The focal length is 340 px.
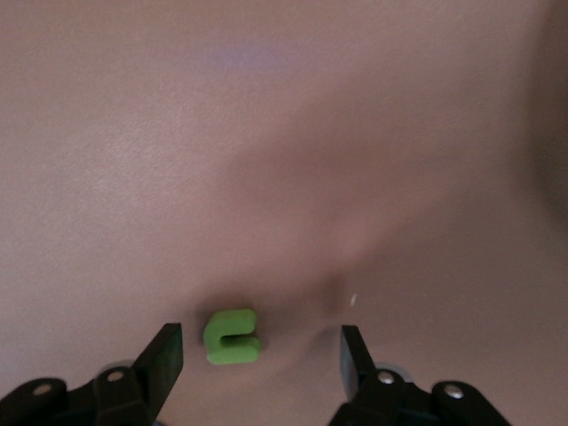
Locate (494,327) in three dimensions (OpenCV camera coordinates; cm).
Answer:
(9.9, 5.3, 16.1)

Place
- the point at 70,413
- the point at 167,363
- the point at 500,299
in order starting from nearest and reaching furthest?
the point at 70,413 → the point at 167,363 → the point at 500,299

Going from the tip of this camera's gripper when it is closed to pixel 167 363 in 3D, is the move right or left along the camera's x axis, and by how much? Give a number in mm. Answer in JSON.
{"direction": "left", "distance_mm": 36}

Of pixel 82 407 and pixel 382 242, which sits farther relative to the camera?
pixel 382 242

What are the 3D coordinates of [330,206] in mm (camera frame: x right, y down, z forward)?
(20, -4, 152)

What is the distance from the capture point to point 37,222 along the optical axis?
15.7cm

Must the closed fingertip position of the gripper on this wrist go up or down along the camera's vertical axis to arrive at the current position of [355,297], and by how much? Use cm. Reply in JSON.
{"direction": "up", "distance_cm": 2.1}

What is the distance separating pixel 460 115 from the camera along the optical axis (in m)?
0.14

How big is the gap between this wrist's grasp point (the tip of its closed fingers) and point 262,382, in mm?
24

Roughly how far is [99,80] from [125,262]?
8.1 centimetres

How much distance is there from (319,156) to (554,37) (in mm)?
104

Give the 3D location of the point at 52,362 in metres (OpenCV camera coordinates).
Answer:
(-0.117, 0.074, 0.170)

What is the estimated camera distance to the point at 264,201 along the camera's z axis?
153mm

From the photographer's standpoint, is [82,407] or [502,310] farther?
[502,310]

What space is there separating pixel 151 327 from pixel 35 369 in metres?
0.07

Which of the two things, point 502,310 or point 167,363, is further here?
point 502,310

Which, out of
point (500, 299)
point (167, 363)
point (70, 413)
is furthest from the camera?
point (500, 299)

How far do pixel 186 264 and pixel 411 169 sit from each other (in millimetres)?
109

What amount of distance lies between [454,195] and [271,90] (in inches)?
3.61

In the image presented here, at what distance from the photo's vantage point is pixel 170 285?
0.16 metres

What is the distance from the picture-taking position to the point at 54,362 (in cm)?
17.0

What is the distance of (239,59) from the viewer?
0.464 ft

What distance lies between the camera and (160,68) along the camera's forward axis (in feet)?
0.47

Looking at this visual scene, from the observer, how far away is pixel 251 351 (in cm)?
15.9

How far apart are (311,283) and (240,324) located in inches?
1.48

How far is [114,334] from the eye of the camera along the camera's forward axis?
0.547 ft

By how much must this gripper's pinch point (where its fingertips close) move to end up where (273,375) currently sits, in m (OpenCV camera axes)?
(0.005, 0.020, 0.005)
